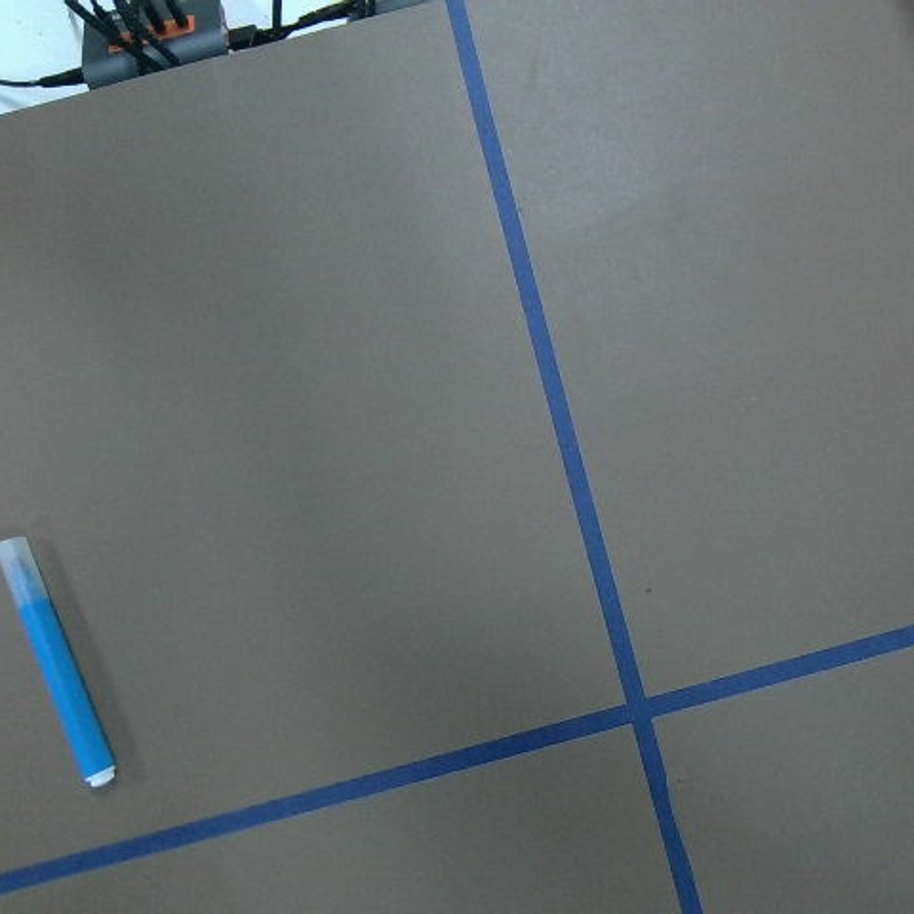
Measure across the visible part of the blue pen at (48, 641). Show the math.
True span ≈ 13.3 cm
Opposite edges: (9, 539), (104, 784)
Span in pixels = √((104 − 9)² + (784 − 539)²) = 263 px
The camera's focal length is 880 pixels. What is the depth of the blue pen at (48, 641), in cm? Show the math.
Depth = focal length × true span ÷ span in pixels = 880 × 13.3 ÷ 263 = 44.5 cm
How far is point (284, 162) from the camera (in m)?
0.477
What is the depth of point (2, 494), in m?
0.460
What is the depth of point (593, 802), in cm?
44.2
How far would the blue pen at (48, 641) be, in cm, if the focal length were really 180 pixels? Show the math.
Depth = focal length × true span ÷ span in pixels = 180 × 13.3 ÷ 263 = 9.1 cm
